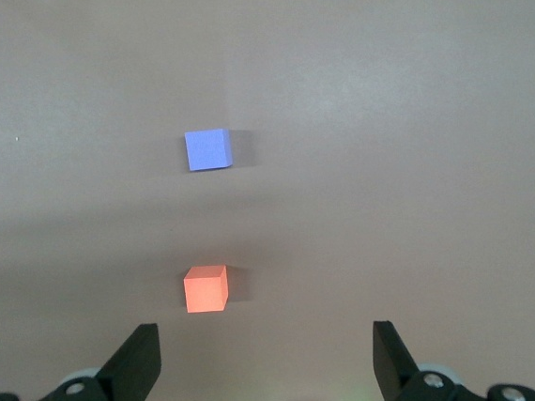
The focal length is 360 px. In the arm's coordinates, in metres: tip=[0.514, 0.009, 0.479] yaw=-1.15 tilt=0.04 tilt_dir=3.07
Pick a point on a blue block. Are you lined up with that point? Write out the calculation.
Blue block: pixel (209, 149)
Going straight down, the gripper lands at: (286, 189)
Gap right in the image: about -0.118 m
Gap up in the image: about 0.071 m
Image right, in the arm's axes = (cos(yaw), sin(yaw)) = (cos(-1.15), sin(-1.15)) = (0.408, -0.913)
Image up, in the arm's axes = (-sin(yaw), cos(yaw)) = (0.913, 0.408)
Move = gap right * image right + gap up * image up = -0.118 * (0.408, -0.913) + 0.071 * (0.913, 0.408) = (0.017, 0.137) m
Goal = tip + move = (0.514, 0.009) + (0.017, 0.137) = (0.531, 0.146) m
Length of the move = sqrt(0.017^2 + 0.137^2) = 0.138 m
Lined up (within 0.02 m)? 0.138 >= 0.02, so no
